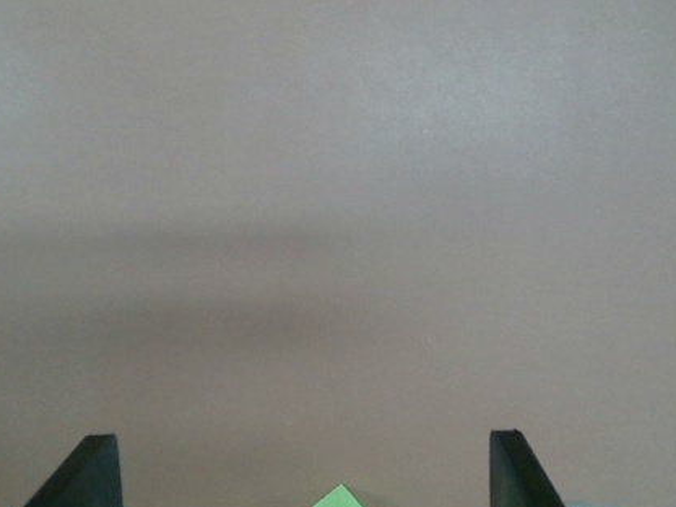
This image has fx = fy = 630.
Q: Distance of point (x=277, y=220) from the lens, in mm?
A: roughly 647 mm
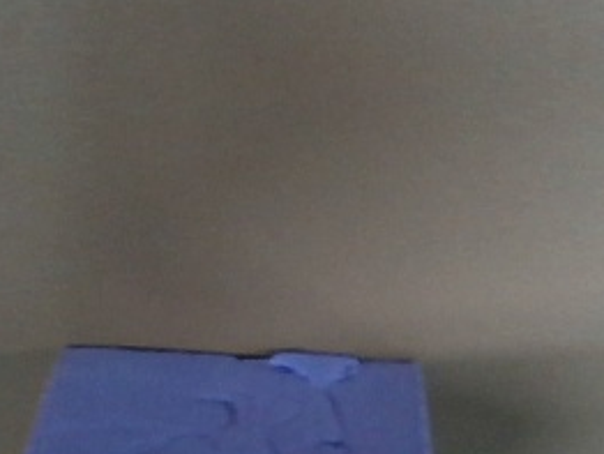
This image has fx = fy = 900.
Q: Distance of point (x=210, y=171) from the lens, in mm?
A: roughly 135 mm
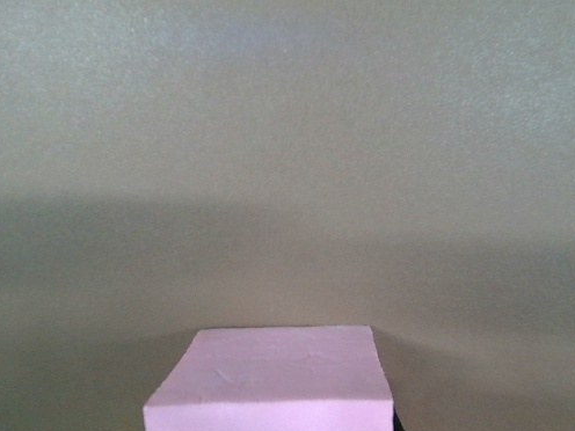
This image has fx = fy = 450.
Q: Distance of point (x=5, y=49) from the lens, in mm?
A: roughly 164 mm
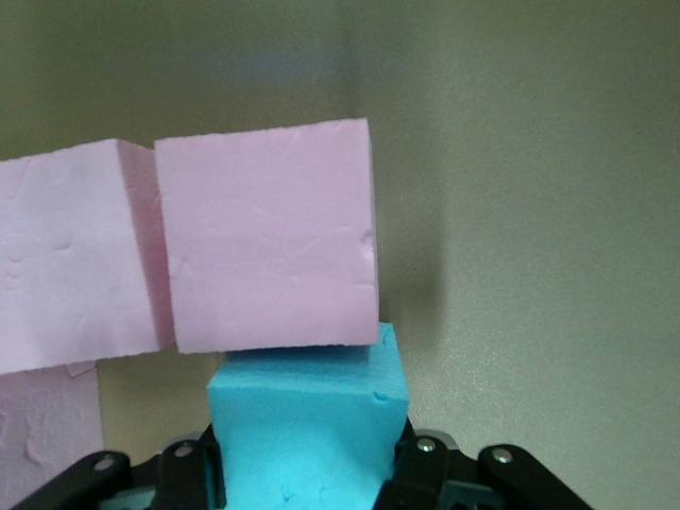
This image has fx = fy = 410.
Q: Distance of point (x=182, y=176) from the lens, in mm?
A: roughly 113 mm
